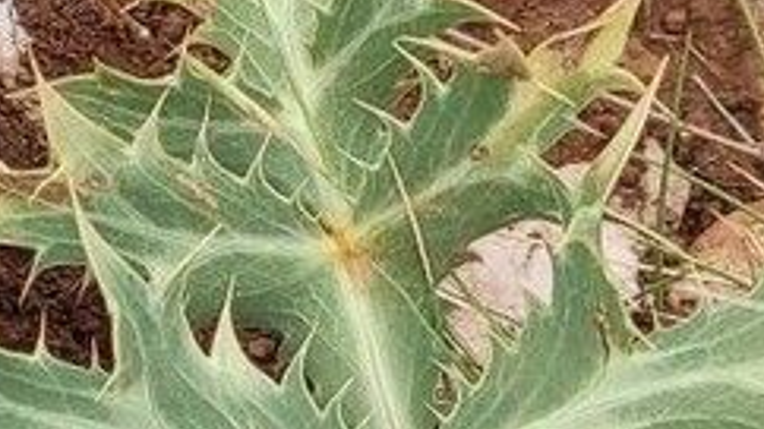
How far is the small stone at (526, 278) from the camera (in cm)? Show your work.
Opposite edges: (446, 311), (639, 245)
True span ≈ 2.8 cm
Span in the image = √((639 − 446)² + (311 − 245)²) = 204 px
Focal length ≈ 3110 px
Depth = focal length × true span ÷ span in the image = 3110 × 2.8 ÷ 204 = 42.7 cm
